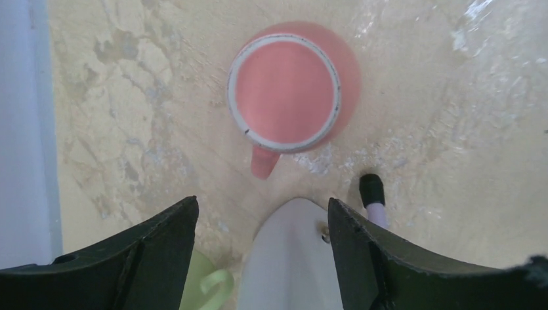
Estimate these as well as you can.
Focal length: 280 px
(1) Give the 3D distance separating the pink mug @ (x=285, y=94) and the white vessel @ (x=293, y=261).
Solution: 12.4 centimeters
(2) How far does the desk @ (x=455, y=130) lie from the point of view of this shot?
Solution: 21.5 centimeters
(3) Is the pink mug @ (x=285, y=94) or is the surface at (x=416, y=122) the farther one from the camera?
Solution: the surface at (x=416, y=122)
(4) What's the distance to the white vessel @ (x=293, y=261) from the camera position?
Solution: 19.8 centimeters
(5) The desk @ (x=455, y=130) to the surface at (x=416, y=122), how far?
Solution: 2.9 centimeters
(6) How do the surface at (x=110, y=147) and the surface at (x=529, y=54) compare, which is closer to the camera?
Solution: the surface at (x=529, y=54)
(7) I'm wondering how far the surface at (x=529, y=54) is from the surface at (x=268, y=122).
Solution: 19.4 centimeters
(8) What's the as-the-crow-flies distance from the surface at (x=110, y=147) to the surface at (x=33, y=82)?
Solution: 10.8 centimeters
